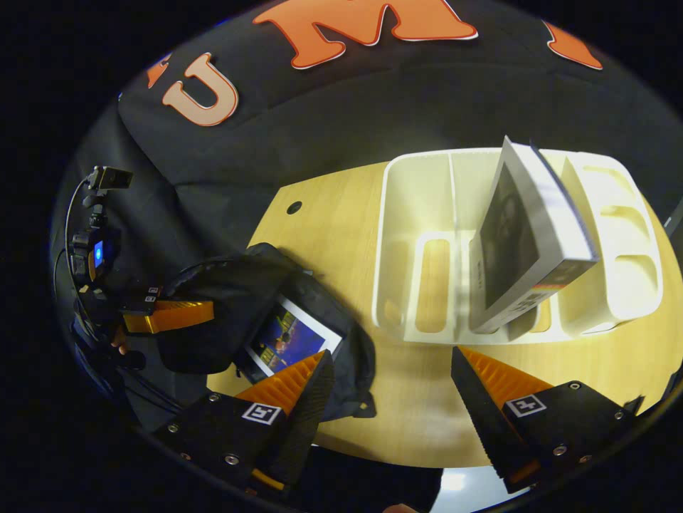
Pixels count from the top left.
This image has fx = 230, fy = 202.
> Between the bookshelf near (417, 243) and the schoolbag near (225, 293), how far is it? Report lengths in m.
0.319
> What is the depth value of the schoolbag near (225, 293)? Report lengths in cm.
26.6
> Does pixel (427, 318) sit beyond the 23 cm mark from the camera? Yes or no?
yes
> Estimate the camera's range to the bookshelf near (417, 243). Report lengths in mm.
383
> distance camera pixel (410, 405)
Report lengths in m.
0.245
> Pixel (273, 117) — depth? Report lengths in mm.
454
